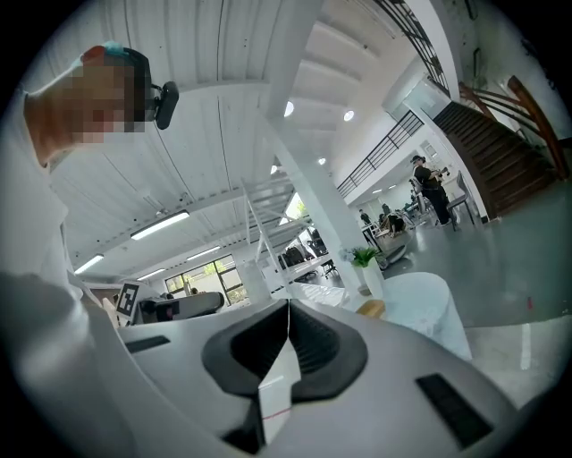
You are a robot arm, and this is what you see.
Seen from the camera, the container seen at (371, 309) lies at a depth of 55.9 cm.
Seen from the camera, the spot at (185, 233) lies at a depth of 310.1 cm.
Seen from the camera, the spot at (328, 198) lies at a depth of 103.3 cm.
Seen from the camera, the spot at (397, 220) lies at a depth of 336.6 cm.
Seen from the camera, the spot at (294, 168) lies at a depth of 112.5 cm.
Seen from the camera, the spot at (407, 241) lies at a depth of 251.8 cm.
